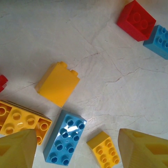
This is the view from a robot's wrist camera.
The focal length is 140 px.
Q: Tell me if point (x=129, y=91) is nearer to the camera than 400 mm.
A: Yes
Q: From the camera's point of view, which is nearer: the small yellow lego at (x=104, y=149) or point (x=148, y=74)?
A: Going with the small yellow lego at (x=104, y=149).
Q: Looking at this photo, what's the depth of the blue lego at (x=65, y=142)? (in mm)
A: That's 169 mm.
Q: I need the actual distance from the small yellow lego at (x=104, y=149) to the blue lego at (x=65, y=142), not the on-screen one. (in mm)
A: It's about 62 mm.
Q: Looking at this photo, what's the depth of point (x=142, y=123)? (in mm)
A: Roughly 250 mm.
Q: How far into the scene is point (x=59, y=29), counting from the camera? (in mm)
A: 170 mm, roughly.
Q: Depth-wise, point (x=114, y=38) or point (x=44, y=14): which comes first?
A: Point (x=44, y=14), by the look of it.
Q: Say the depth of point (x=42, y=75). (in mm)
A: Depth: 167 mm.
